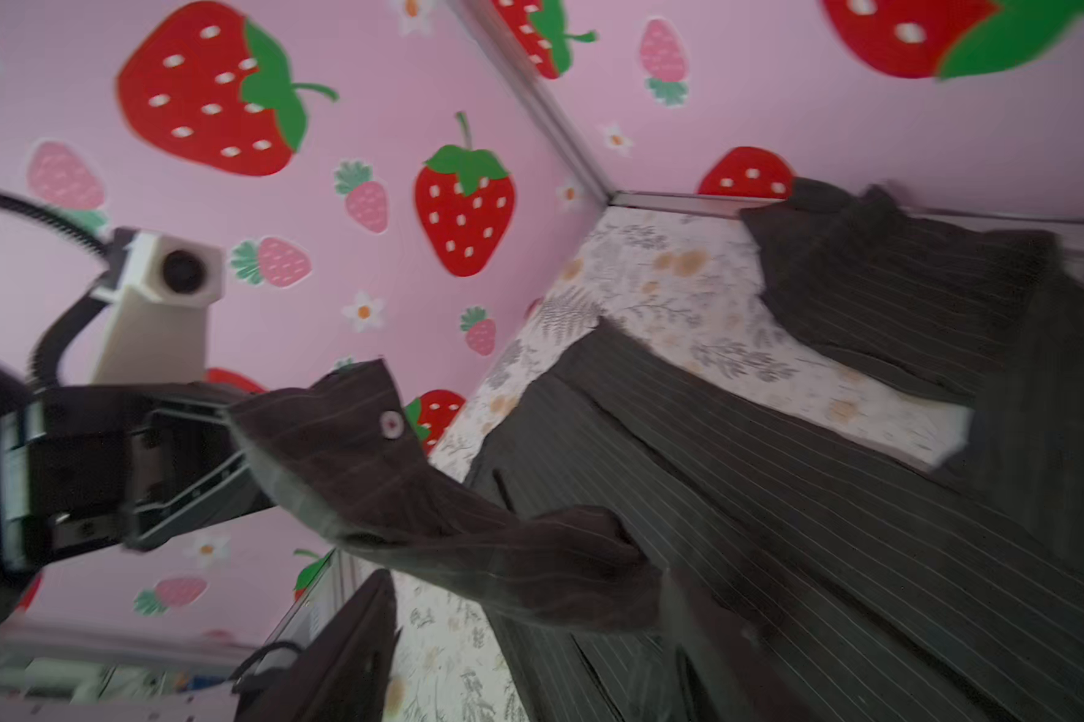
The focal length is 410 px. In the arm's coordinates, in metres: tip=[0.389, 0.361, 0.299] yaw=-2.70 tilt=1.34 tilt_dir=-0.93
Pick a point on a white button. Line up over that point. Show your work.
White button: pixel (389, 419)
Where the gripper would land: (818, 720)
Offset right in the picture ≈ -0.067 m
Offset up in the picture ≈ 0.076 m
Picture right, in the arm's axes = (cos(yaw), sin(yaw)) = (cos(-2.70), sin(-2.70)) = (-0.904, -0.427)
Picture up, in the arm's axes = (-sin(yaw), cos(yaw)) = (0.427, -0.904)
Move = offset right · picture right + offset up · picture up = -0.067 · (-0.904, -0.427) + 0.076 · (0.427, -0.904) = (0.093, -0.040) m
New position = tip + move = (0.389, 0.361) + (0.093, -0.040) = (0.482, 0.321) m
Length of the move = √(0.093² + (-0.040)²) = 0.101 m
Lined up already (within 0.02 m)? 0.101 ≥ 0.02, so no
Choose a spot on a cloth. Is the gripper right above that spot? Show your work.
Cloth: pixel (920, 623)
Where the gripper would land: (818, 720)
Offset right in the picture ≈ 0.072 m
Offset up in the picture ≈ 0.035 m
Picture right, in the arm's axes = (cos(yaw), sin(yaw)) = (cos(-2.70), sin(-2.70)) = (-0.904, -0.427)
Picture up, in the arm's axes = (-sin(yaw), cos(yaw)) = (0.427, -0.904)
Move = offset right · picture right + offset up · picture up = 0.072 · (-0.904, -0.427) + 0.035 · (0.427, -0.904) = (-0.050, -0.062) m
New position = tip + move = (0.389, 0.361) + (-0.050, -0.062) = (0.339, 0.299) m
Length of the move = √((-0.050)² + (-0.062)²) = 0.080 m
Lined up (within 0.02 m)? 0.080 ≥ 0.02, so no
